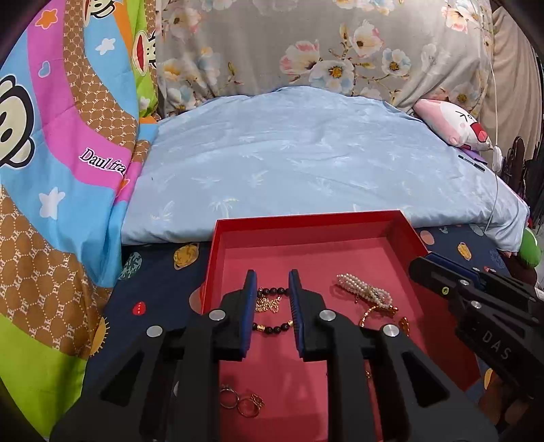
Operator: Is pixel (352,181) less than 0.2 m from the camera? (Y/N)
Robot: N
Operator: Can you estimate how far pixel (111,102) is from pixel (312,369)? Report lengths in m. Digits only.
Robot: 0.633
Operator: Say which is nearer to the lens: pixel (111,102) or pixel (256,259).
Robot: pixel (256,259)
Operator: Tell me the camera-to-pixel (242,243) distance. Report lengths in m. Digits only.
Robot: 0.258
